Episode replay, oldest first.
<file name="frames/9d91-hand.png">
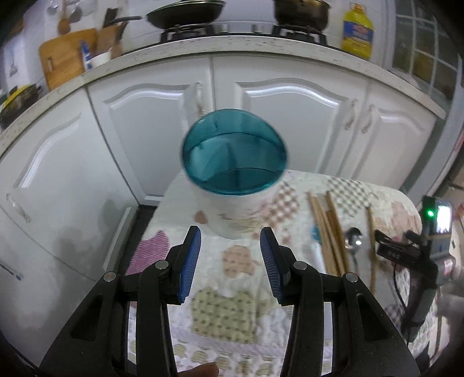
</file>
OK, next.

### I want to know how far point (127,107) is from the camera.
463 millimeters

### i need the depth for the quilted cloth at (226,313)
181 millimeters

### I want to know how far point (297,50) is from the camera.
295 millimeters

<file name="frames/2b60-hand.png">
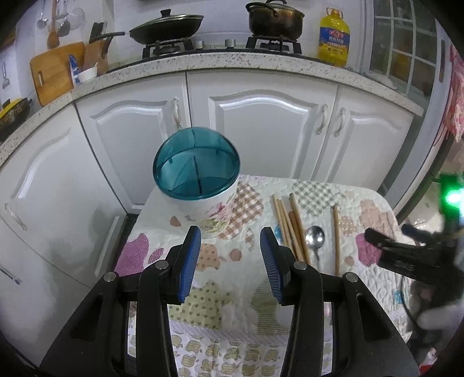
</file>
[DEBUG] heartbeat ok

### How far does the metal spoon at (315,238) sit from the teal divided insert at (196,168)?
229 millimeters

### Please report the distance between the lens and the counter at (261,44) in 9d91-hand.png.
299 millimeters

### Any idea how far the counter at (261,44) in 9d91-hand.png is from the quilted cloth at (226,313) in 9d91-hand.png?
498 millimeters

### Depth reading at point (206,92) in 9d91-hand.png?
425 millimeters

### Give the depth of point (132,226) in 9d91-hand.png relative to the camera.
792 millimeters

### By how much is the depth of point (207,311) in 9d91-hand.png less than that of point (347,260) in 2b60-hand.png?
64 millimeters

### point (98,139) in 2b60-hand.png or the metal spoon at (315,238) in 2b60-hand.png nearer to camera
the metal spoon at (315,238) in 2b60-hand.png

